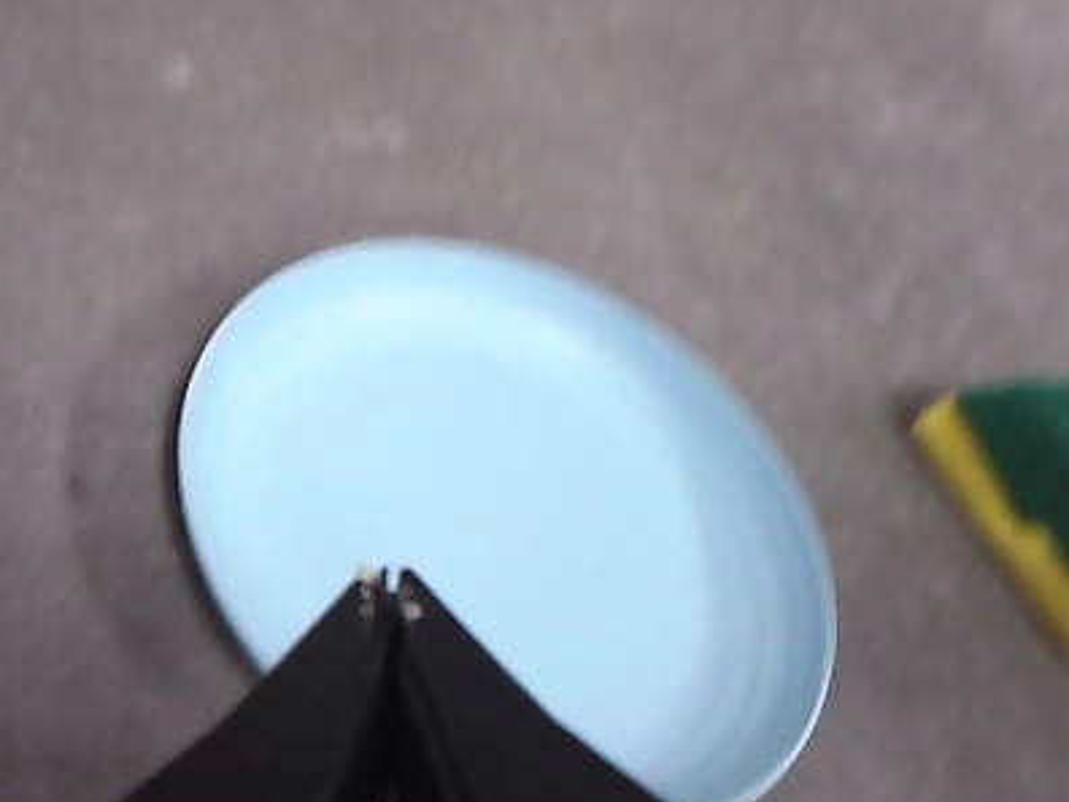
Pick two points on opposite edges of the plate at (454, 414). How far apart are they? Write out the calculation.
Actual size ≈ 21.1 cm
Edges: (187, 386), (832, 619)
Size in the image = √((832 - 187)² + (619 - 386)²) = 686 px
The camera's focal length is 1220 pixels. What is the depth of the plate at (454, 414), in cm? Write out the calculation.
Distance = focal length · actual size / size in the image = 1220 · 21.1 / 686 = 37.5 cm
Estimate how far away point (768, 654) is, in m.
0.371
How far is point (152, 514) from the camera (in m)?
0.339
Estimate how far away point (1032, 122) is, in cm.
72.6
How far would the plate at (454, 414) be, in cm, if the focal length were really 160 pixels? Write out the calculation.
Distance = focal length · actual size / size in the image = 160 · 21.1 / 686 = 4.9 cm
